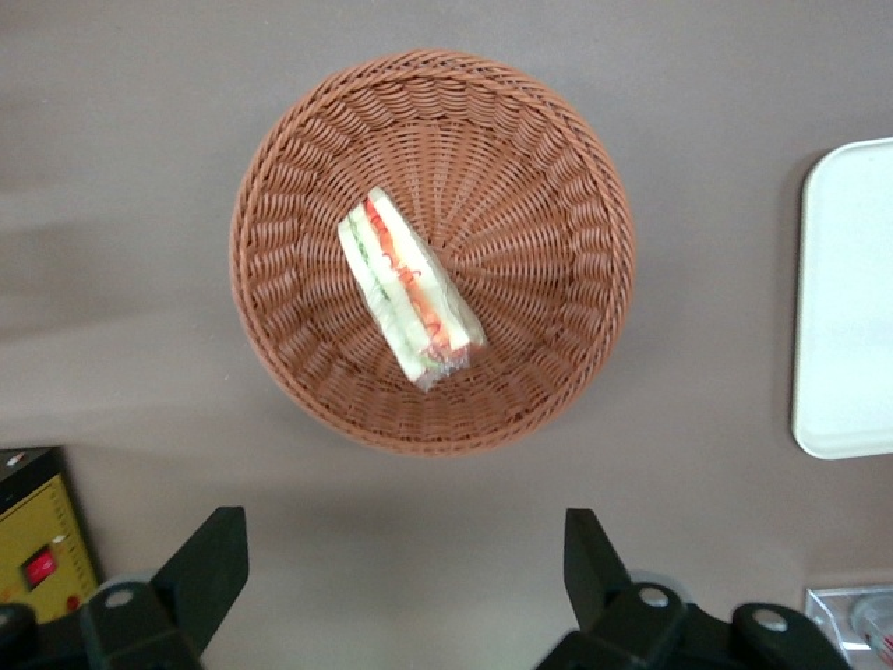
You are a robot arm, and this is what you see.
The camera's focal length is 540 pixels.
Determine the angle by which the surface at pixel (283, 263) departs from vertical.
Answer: about 30 degrees
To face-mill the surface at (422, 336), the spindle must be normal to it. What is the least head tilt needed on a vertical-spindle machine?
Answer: about 36 degrees
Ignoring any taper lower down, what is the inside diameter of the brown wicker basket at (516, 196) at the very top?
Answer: about 0.274m
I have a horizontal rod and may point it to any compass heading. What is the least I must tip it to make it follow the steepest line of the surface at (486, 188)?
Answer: about 8 degrees
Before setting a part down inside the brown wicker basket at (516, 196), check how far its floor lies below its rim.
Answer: about 0.043m
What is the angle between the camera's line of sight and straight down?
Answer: about 16 degrees
